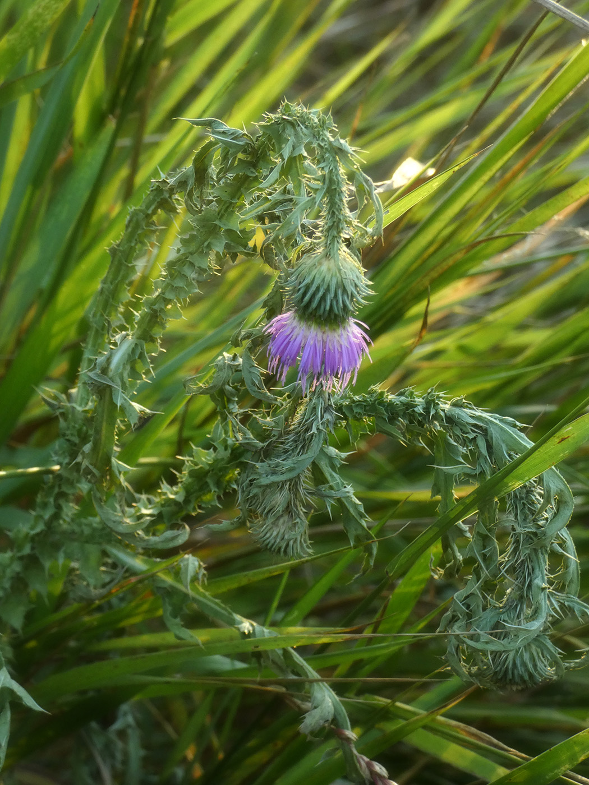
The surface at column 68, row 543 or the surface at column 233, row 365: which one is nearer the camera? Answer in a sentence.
That would be the surface at column 233, row 365.
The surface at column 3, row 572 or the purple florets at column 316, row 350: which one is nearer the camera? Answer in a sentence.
That would be the purple florets at column 316, row 350.
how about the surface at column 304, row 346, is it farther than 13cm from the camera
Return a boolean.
True
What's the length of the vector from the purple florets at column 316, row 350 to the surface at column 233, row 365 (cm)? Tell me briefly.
3.3cm
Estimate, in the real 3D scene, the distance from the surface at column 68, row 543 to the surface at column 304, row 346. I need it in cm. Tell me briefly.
~12.1cm
